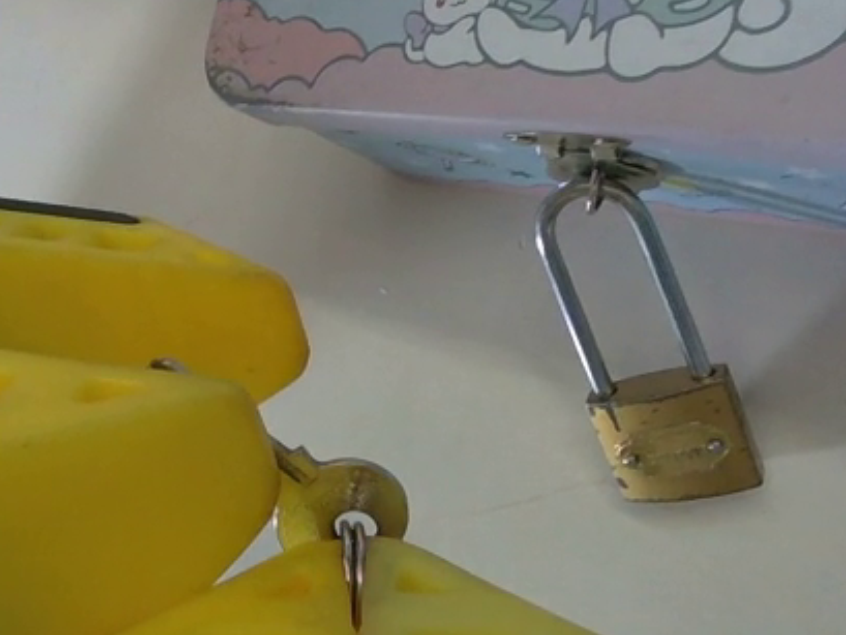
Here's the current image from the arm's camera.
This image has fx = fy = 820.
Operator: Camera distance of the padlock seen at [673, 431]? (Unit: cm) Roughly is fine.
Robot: approx. 17 cm
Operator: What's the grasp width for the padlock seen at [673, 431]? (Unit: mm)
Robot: approx. 25 mm
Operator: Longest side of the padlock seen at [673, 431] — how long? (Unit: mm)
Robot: approx. 72 mm
